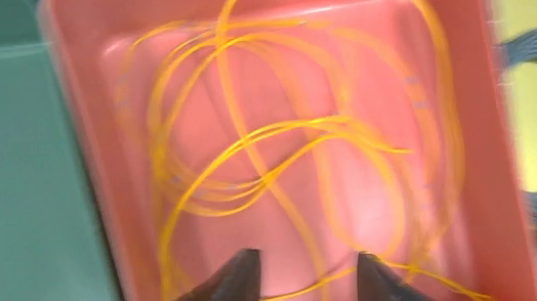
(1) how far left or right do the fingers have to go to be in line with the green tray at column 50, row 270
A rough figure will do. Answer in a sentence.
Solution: Relative to the jaws, the side-to-side position of the green tray at column 50, row 270 is 132 mm to the left.
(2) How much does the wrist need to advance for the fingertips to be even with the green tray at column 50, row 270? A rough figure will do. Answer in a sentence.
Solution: Along the gripper's pointing direction, the green tray at column 50, row 270 lies ahead of the fingertips by 26 mm.
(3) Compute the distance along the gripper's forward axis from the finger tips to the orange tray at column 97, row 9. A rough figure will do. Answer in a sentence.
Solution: The approach depth from the fingertips to the orange tray at column 97, row 9 is about 90 mm.
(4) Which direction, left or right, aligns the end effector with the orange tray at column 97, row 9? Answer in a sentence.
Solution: Horizontally, the orange tray at column 97, row 9 is offset from the gripper to the left.
